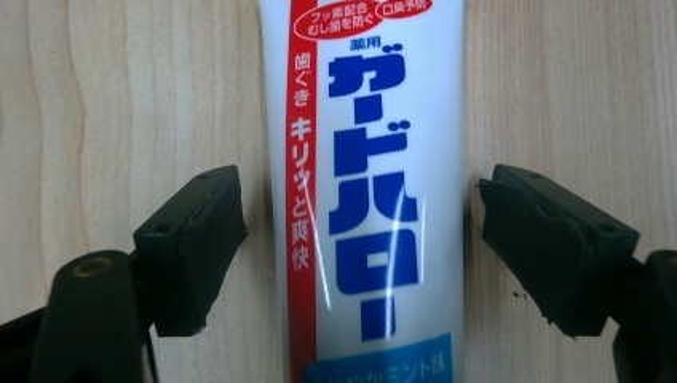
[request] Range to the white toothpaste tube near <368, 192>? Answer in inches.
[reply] 3.3 in
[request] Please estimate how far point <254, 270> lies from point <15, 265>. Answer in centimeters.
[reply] 7.5 cm
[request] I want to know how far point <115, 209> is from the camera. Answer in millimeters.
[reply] 108 mm
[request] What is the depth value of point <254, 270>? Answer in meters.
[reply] 0.107 m
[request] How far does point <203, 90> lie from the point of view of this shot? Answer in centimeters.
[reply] 11.1 cm
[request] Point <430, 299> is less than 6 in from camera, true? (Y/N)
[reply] Y
